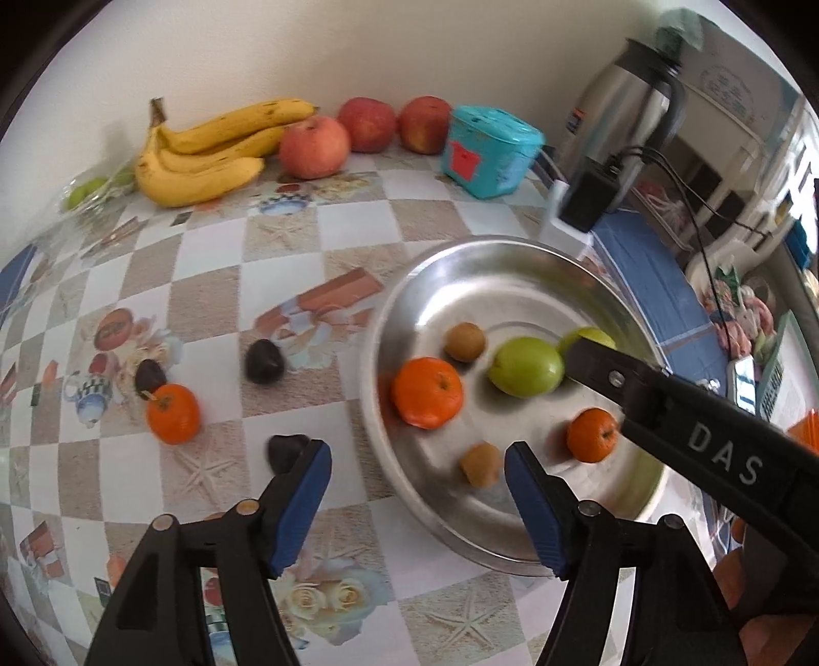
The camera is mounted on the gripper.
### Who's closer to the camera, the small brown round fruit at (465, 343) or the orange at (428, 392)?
orange

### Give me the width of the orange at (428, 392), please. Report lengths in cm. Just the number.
3.7

